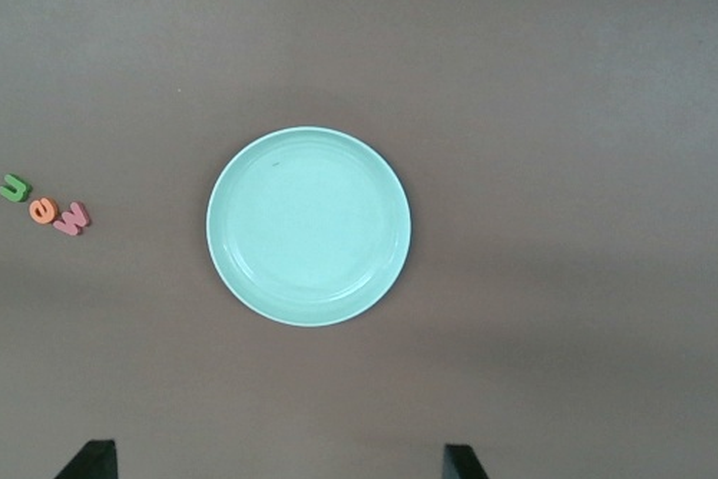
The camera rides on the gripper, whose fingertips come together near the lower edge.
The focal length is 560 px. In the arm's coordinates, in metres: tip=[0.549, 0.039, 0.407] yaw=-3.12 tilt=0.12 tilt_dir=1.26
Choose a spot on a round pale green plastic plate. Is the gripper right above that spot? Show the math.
Round pale green plastic plate: pixel (307, 215)
Spot straight below the gripper: (323, 220)
Gap right in the picture ≈ -0.015 m
Gap up in the picture ≈ 0.005 m
Picture right, in the arm's axes = (cos(yaw), sin(yaw)) = (cos(-3.12), sin(-3.12)) = (-1.000, -0.022)
Picture up, in the arm's axes = (-sin(yaw), cos(yaw)) = (0.022, -1.000)
Move = gap right × picture right + gap up × picture up = -0.015 × (-1.000, -0.022) + 0.005 × (0.022, -1.000) = (0.015, -0.005) m
New position = tip + move = (0.549, 0.039) + (0.015, -0.005) = (0.564, 0.034) m
Length of the move = √(0.015² + (-0.005)²) = 0.016 m
Lined up (within 0.02 m)? 0.016 < 0.02, so yes
